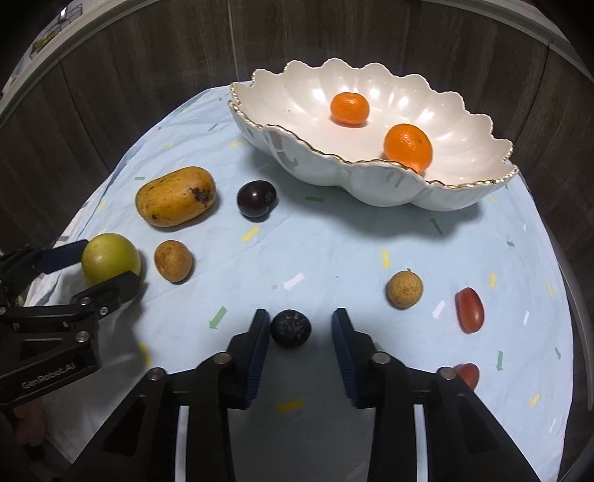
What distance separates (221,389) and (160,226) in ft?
0.45

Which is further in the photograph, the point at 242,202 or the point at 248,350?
the point at 242,202

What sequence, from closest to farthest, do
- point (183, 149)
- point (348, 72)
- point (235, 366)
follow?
point (235, 366)
point (183, 149)
point (348, 72)

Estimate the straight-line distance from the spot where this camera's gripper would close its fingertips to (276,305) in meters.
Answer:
0.02

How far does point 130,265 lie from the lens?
122 millimetres

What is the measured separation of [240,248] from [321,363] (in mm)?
90

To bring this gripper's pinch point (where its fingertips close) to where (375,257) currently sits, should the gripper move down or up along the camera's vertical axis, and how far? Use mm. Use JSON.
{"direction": "up", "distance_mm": 35}

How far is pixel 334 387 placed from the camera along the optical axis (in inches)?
4.10

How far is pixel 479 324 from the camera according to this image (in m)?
0.11

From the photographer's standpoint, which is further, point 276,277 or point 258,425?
point 276,277

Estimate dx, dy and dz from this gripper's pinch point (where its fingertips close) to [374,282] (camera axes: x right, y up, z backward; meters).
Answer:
(0.045, 0.019, -0.008)

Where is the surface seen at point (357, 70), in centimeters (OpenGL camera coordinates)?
(8.1, 26.3, -23.9)

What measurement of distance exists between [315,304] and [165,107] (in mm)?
537

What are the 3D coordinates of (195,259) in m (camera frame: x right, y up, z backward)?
(-0.072, -0.003, -0.146)

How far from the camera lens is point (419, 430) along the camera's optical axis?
3.37 inches

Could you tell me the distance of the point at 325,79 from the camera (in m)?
0.24

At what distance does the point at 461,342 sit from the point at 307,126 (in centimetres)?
24.9

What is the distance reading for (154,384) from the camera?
0.06m

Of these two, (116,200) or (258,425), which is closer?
(258,425)

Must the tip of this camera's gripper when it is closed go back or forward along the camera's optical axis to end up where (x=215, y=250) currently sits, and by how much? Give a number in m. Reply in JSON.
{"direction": "forward", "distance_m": 0.021}

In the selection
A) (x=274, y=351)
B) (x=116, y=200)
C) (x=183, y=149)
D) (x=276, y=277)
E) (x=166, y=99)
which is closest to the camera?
(x=274, y=351)

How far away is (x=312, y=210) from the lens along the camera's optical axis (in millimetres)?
169

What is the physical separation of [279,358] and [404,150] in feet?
0.58

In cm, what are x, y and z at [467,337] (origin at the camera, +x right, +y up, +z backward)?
(10.8, -5.4, -11.2)

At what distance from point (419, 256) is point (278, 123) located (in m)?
0.19

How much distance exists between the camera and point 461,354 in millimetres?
107

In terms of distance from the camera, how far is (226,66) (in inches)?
13.67
